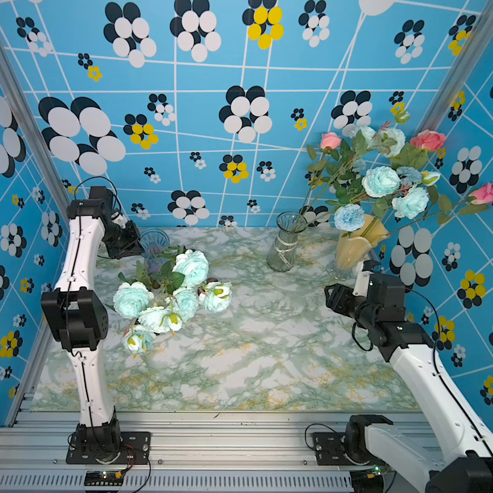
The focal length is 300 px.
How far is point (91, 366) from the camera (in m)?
0.605
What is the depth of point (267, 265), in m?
1.120
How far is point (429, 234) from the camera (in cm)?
92.7
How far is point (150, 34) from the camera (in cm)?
75.5
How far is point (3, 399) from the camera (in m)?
0.847
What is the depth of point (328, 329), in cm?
95.9
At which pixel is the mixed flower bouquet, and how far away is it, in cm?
(366, 178), 70.3 cm
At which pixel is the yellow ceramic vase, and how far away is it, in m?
(352, 246), 0.941 m
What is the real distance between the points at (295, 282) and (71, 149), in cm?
88.4
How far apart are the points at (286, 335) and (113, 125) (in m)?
0.848
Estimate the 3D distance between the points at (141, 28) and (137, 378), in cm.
92.0
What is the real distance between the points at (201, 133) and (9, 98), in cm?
54.2
